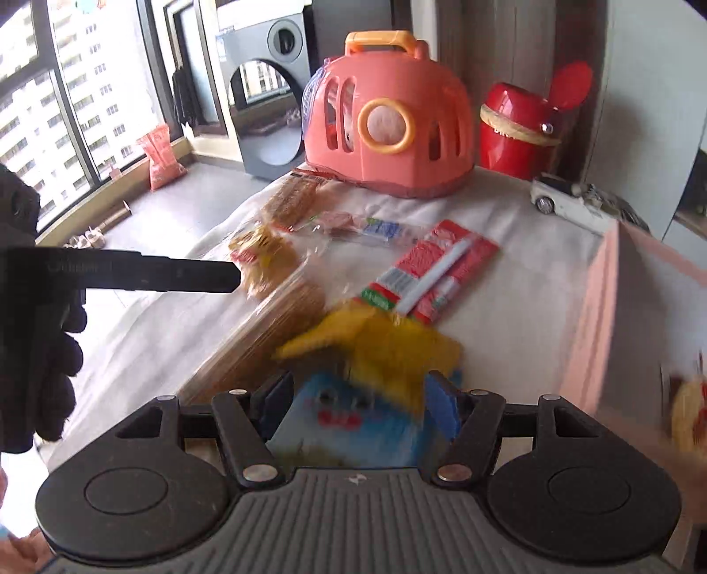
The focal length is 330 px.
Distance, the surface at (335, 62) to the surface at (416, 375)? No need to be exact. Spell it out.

Thirty-four centimetres

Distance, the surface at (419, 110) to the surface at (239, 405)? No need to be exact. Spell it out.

Twenty-nine centimetres

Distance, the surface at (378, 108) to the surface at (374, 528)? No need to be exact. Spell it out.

Thirty-two centimetres

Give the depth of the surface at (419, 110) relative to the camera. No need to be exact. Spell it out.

Twenty-seven centimetres

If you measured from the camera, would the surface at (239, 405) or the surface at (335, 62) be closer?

The surface at (239, 405)

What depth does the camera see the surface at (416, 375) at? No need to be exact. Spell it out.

Eighteen centimetres

